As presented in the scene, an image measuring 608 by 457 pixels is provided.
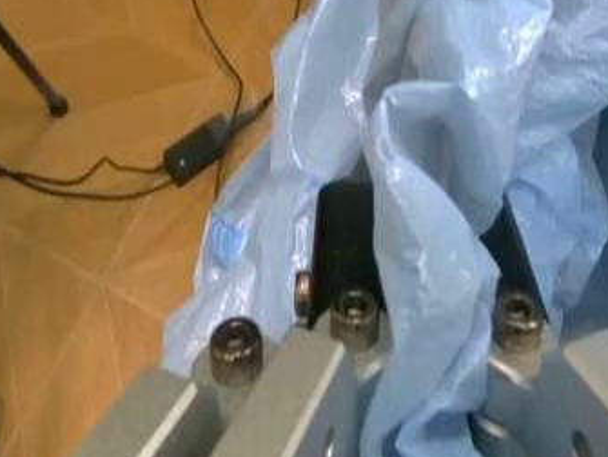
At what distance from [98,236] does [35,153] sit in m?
0.178

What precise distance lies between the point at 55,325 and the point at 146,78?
400mm

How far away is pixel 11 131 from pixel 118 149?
0.614 ft

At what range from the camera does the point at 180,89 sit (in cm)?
116.3

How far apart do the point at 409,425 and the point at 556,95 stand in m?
0.062

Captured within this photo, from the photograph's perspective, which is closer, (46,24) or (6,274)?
(6,274)

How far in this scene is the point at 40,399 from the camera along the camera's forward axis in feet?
2.984

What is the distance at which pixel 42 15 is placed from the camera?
47.32 inches

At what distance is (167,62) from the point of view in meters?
1.185

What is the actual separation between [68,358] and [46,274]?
0.388ft

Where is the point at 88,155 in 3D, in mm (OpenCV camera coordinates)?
(-381, -100, 1081)

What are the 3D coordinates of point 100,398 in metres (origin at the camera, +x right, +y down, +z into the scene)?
(-0.296, 0.186, 0.913)

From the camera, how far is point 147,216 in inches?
41.07

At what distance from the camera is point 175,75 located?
1.175 m

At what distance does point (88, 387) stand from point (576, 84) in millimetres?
908

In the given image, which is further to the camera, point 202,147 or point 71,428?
point 202,147

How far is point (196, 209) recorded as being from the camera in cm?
105.7

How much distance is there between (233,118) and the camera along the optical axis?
1.124 meters

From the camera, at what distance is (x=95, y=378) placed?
927 mm

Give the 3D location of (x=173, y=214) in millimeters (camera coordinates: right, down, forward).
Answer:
(-223, -20, 1050)

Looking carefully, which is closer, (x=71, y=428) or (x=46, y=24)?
(x=71, y=428)
